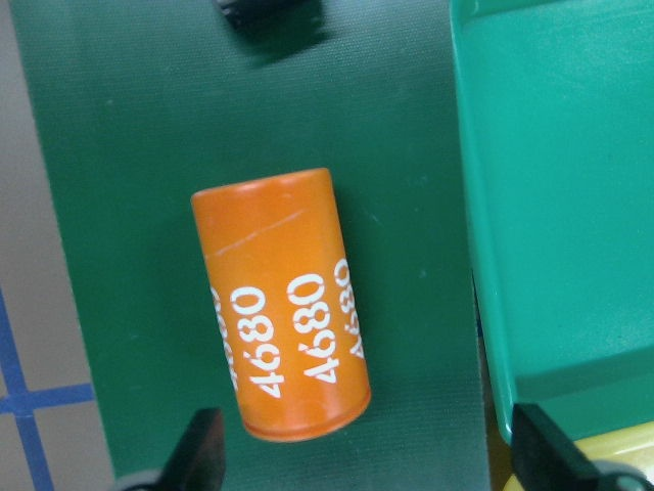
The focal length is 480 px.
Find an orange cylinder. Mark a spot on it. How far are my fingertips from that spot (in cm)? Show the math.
Where the fingertips would meet: pixel (364, 416), depth ≈ 16.0 cm
Orange cylinder: pixel (271, 240), depth ≈ 13.4 cm
Forward = object depth − fingertip depth = 13.4 − 16.0 = -2.6 cm
Right of the fingertips ≈ -2.8 cm
Down from the fingertips ≈ -5.9 cm
Distance = √(forward² + right² + down²) = √((-2.6)² + (-2.8)² + (-5.9)²) = 7.0 cm
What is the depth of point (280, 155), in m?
0.169
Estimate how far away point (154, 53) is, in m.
0.161
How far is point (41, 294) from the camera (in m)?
0.240
